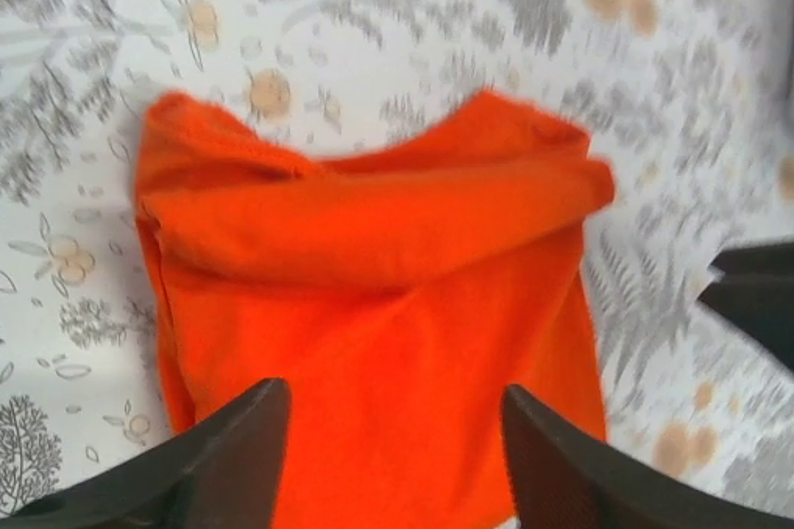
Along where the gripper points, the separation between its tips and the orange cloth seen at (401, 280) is 0.09 meters.
